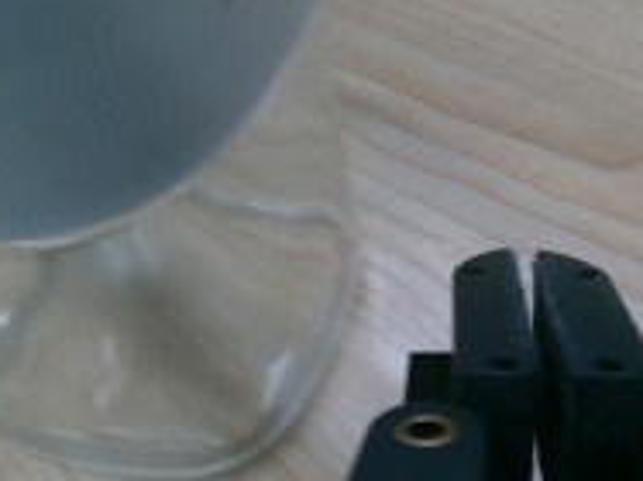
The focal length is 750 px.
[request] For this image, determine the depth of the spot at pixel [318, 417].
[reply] Roughly 5.9 inches from the viewpoint.
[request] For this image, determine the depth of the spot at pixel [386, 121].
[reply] Roughly 8.0 inches from the viewpoint.
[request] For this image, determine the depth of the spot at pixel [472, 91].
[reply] Roughly 8.2 inches from the viewpoint.
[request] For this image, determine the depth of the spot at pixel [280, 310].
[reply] Roughly 6.6 inches from the viewpoint.
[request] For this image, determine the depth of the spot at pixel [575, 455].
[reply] Roughly 2.8 inches from the viewpoint.
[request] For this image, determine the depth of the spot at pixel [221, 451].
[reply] Roughly 5.8 inches from the viewpoint.
